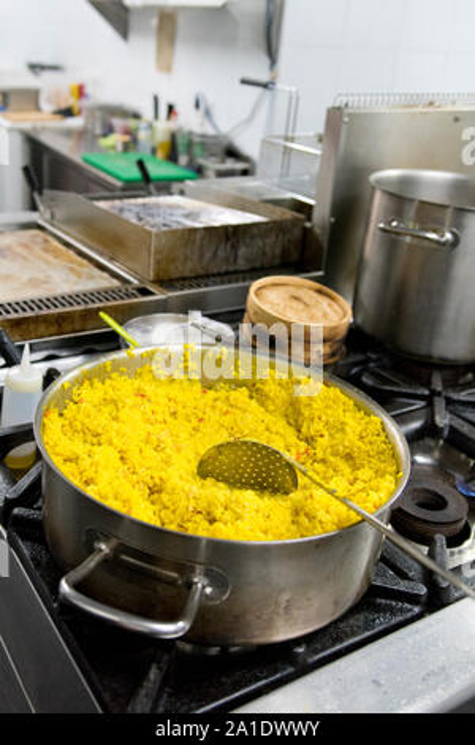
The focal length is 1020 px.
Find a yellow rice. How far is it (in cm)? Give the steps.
Pixel: (192, 419)
Endpoints: (43, 435), (395, 469)
Size in pixels = √((395 − 43)² + (469 − 435)²) = 354 px
Real size ≈ 42.4 cm
Distance = focal length × real size / size in pixels = 1020 × 42.4 / 354 = 122.2 cm
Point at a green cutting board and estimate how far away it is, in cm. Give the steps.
Pixel: (130, 167)
Endpoints: (83, 159), (195, 175)
Size in pixels = √((195 − 83)² + (175 − 159)²) = 113 px
Real size ≈ 35.8 cm
Distance = focal length × real size / size in pixels = 1020 × 35.8 / 113 = 323.2 cm
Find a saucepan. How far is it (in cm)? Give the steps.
Pixel: (200, 563)
Endpoints: (45, 525), (368, 585)
Size in pixels = √((368 − 45)² + (585 − 525)²) = 329 px
Real size ≈ 34.1 cm
Distance = focal length × real size / size in pixels = 1020 × 34.1 / 329 = 105.7 cm
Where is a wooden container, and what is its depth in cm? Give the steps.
Pixel: (301, 313)
Endpoints: (249, 290), (345, 333)
Size in pixels = √((345 − 249)² + (333 − 290)²) = 105 px
Real size ≈ 16.7 cm
Distance = focal length × real size / size in pixels = 1020 × 16.7 / 105 = 162.2 cm
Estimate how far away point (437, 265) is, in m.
1.57
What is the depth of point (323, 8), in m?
2.77
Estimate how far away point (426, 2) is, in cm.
244.9
